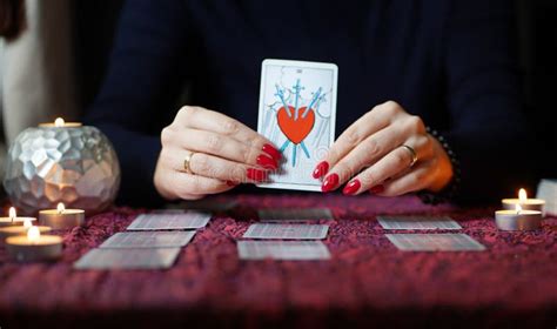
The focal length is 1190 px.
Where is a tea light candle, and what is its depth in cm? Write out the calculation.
Position in the image: (34, 247)
Opposite edges: (6, 247), (61, 246)
Size in the image = sqrt((61 - 6)**2 + (247 - 246)**2) = 55 px
Real size ~ 4.0 cm
Depth = focal length * real size / size in the image = 1190 * 4.0 / 55 = 86.5 cm
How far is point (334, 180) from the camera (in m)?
1.045
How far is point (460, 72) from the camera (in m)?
1.322
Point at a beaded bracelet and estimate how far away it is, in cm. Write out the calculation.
Position in the image: (455, 175)
Opposite edges: (441, 202), (445, 139)
Size in the image = sqrt((445 - 441)**2 + (202 - 139)**2) = 63 px
Real size ~ 6.2 cm
Depth = focal length * real size / size in the image = 1190 * 6.2 / 63 = 117.1 cm
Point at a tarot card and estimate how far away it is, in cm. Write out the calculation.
Position in the image: (297, 118)
Opposite edges: (297, 189), (299, 61)
Size in the image = sqrt((299 - 297)**2 + (189 - 61)**2) = 128 px
Real size ~ 11.5 cm
Depth = focal length * real size / size in the image = 1190 * 11.5 / 128 = 106.9 cm
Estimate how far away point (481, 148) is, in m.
1.183
